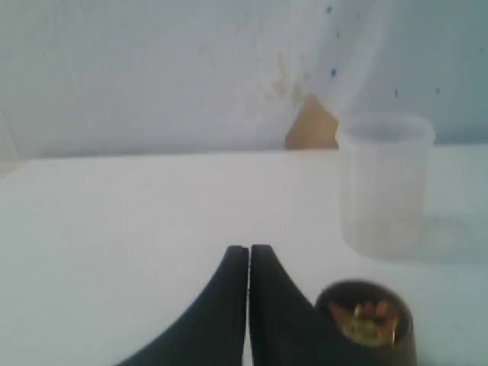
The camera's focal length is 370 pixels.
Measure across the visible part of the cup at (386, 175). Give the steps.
True span ≈ 16.4 cm
Endpoints: (384, 114), (389, 254)
Span in the image = √((389 − 384)² + (254 − 114)²) = 140 px
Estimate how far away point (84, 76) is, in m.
0.782
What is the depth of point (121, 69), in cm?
76.6
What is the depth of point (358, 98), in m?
0.724
